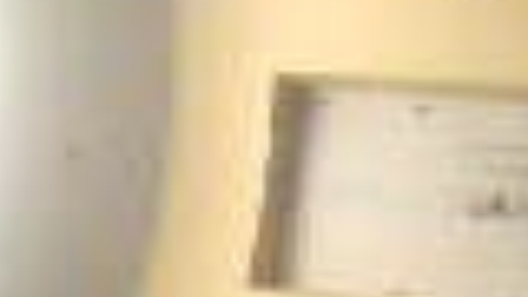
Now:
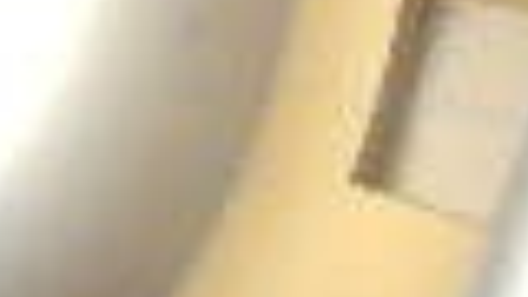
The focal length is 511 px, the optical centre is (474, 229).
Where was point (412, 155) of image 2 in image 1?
[305, 250]
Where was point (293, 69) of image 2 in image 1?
[177, 181]
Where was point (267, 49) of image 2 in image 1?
[148, 165]
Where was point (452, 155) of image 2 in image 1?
[342, 244]
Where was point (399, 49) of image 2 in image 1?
[277, 149]
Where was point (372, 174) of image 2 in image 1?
[268, 276]
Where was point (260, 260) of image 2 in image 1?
out of view
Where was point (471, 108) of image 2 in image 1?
[354, 197]
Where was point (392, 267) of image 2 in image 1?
out of view
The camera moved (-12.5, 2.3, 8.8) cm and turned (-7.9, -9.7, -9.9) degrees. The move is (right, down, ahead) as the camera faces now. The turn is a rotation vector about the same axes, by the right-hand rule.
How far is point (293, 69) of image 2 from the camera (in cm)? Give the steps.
Same point in image 1: (177, 181)
Lens distortion: too large to triangulate
Estimated depth ≈ 358.8 cm
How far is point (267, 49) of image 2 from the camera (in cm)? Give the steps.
Same point in image 1: (148, 165)
Lens distortion: too large to triangulate
Estimated depth ≈ 337.6 cm
